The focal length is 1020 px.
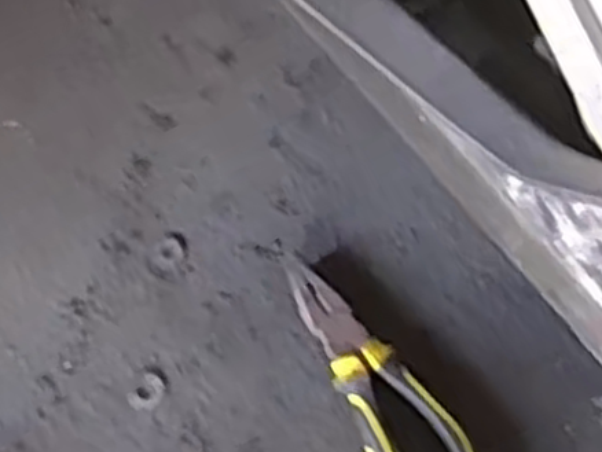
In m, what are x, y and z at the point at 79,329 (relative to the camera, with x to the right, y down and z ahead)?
(-0.149, 0.069, 0.684)

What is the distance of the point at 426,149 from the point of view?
71.4cm

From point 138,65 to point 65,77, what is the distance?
0.057 meters

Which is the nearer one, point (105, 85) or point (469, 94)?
point (469, 94)

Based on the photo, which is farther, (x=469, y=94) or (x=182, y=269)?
(x=182, y=269)

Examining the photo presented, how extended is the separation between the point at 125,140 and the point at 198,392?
191 mm

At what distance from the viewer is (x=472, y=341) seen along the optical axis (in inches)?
26.90

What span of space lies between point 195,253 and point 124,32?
0.193 meters

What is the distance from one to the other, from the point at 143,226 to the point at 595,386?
1.024 ft

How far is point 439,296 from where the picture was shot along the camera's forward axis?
69.5cm

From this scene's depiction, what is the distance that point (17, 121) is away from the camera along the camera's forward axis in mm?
745

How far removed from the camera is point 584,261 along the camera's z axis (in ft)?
2.118

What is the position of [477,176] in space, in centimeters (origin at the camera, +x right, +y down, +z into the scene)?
(11.8, -3.4, 69.4)

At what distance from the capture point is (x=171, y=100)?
0.749 m

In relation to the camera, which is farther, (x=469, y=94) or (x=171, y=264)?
(x=171, y=264)

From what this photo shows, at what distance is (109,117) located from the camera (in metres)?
0.740

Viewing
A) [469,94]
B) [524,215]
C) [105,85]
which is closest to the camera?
[469,94]

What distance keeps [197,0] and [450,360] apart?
0.335m

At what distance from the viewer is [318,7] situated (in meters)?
0.661

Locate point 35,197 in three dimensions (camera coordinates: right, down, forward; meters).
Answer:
(-0.190, -0.020, 0.717)

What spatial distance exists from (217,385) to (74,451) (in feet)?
0.326

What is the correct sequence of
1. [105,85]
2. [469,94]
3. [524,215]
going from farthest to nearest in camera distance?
[105,85] → [524,215] → [469,94]

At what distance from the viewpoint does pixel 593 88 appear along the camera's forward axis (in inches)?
21.80
